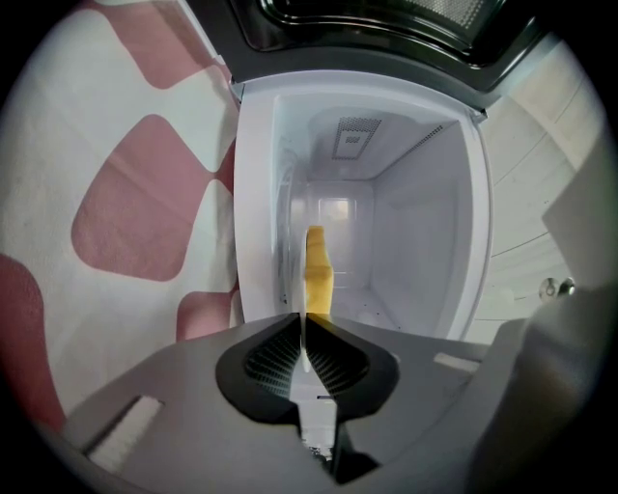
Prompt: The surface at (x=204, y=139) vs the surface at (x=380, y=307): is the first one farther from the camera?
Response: nope

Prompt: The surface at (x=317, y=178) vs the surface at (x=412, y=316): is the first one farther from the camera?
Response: yep

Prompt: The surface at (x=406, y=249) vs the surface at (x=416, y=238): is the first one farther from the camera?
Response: yep

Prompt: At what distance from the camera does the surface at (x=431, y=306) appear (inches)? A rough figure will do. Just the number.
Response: 5

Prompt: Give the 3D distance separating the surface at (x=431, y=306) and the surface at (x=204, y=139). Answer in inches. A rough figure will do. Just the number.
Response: 11

